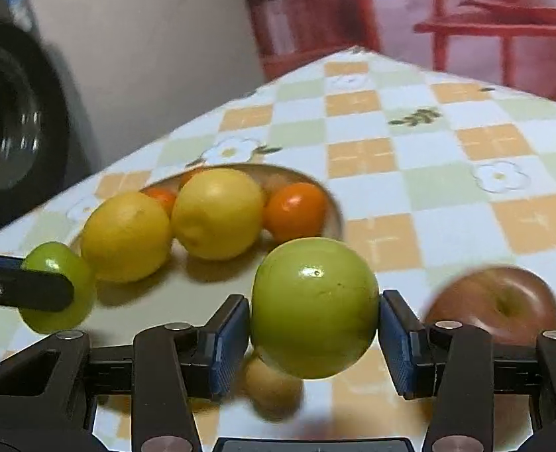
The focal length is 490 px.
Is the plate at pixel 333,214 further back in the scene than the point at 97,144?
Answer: nope
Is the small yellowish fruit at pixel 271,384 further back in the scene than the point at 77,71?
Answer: nope
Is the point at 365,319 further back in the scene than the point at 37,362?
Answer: yep
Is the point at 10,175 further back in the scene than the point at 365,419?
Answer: yep
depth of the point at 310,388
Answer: 23.4 centimetres
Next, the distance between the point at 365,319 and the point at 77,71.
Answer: 131.1 centimetres
